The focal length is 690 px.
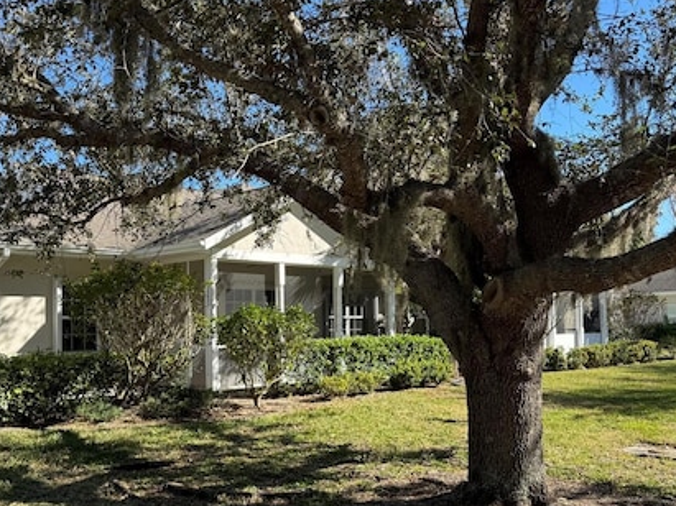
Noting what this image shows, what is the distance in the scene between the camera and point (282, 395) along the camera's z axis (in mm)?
13750

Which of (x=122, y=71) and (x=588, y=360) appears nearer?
(x=122, y=71)

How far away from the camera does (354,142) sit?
563cm

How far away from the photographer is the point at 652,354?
77.8 feet

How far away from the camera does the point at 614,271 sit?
199 inches

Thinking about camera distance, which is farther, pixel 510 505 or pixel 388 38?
pixel 388 38

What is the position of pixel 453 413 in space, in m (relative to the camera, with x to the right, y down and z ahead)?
(1.96, 2.75, 11.91)

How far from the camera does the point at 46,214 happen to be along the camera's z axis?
25.5 feet

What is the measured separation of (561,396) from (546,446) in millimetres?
5460

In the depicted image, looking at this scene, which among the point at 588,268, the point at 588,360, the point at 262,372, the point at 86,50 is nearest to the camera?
the point at 588,268

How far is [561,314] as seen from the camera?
7726mm

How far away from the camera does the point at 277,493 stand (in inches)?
268

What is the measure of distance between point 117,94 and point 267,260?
388 inches

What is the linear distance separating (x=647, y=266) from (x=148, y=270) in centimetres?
856

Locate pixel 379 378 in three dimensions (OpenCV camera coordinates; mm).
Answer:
(869, 2707, 14825)

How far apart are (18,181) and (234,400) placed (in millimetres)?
6569

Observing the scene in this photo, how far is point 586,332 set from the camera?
24.9 m

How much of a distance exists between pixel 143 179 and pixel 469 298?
405 centimetres

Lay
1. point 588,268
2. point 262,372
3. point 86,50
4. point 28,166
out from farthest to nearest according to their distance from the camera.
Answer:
1. point 262,372
2. point 28,166
3. point 86,50
4. point 588,268

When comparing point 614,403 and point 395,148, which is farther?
point 614,403

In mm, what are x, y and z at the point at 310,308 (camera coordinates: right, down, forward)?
(-750, 1460, 18156)

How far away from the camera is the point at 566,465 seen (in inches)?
311

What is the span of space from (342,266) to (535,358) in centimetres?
1087
